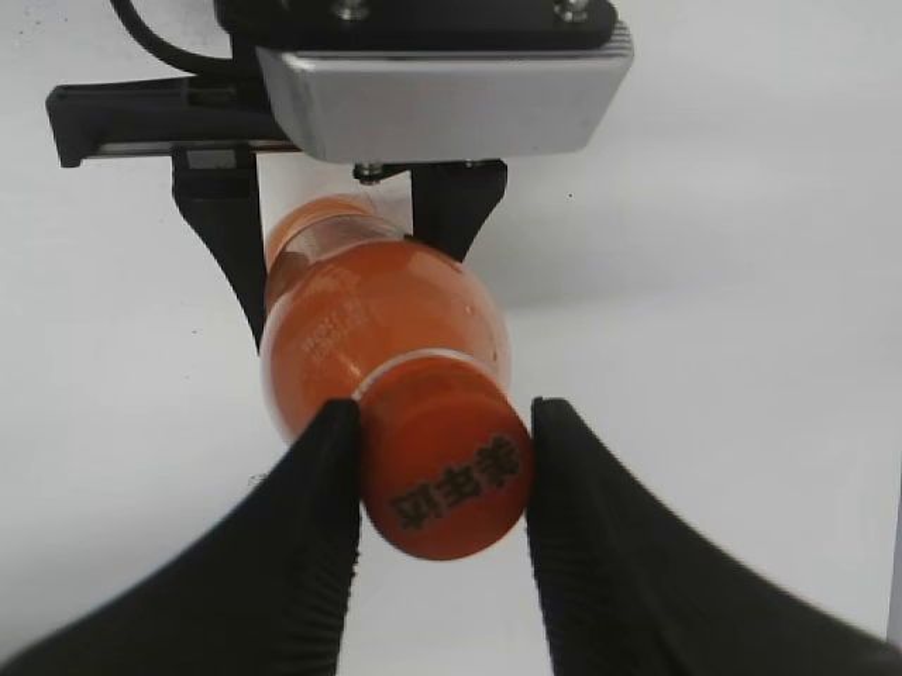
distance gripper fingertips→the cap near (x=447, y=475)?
The gap is 1.2 centimeters.
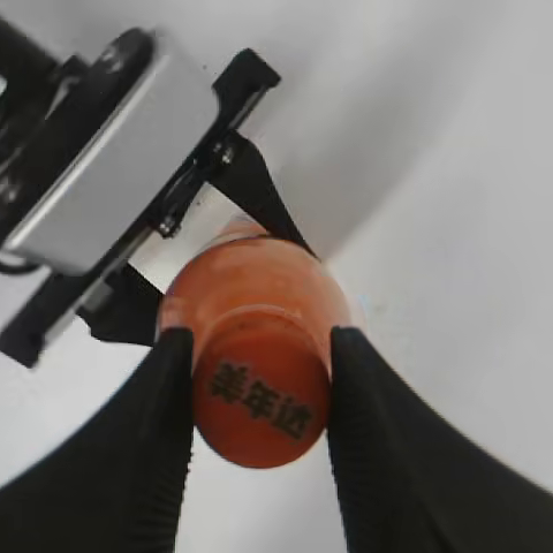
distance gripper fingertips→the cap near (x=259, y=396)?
The gap is 0.9 centimeters.
